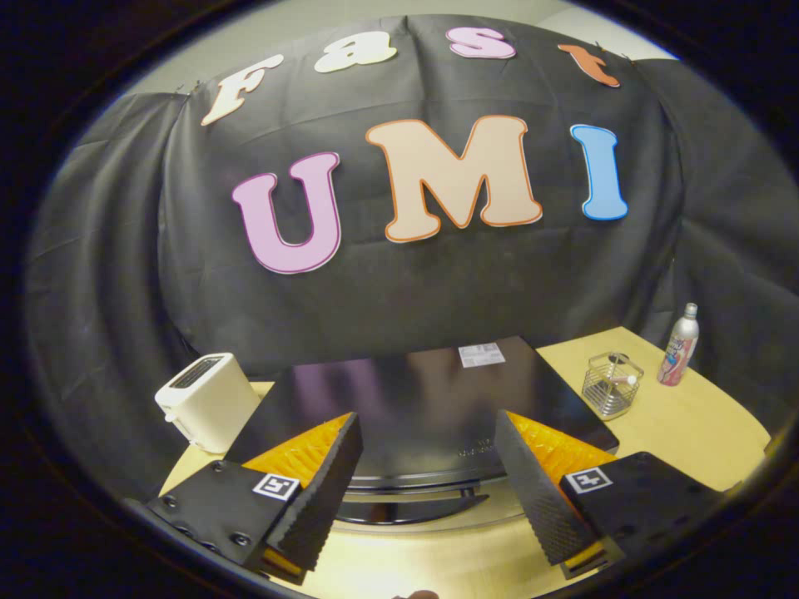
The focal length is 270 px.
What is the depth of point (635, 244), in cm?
58.5
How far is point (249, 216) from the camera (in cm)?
51.1
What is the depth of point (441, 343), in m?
0.657
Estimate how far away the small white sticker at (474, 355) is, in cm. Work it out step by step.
Actual size ~ 4.7 cm
Edges: (460, 358), (501, 352)
Size in pixels = sqrt((501 - 460)**2 + (358 - 352)**2) = 41 px
Depth = focal length * actual size / size in pixels = 270 * 4.7 / 41 = 31.0 cm
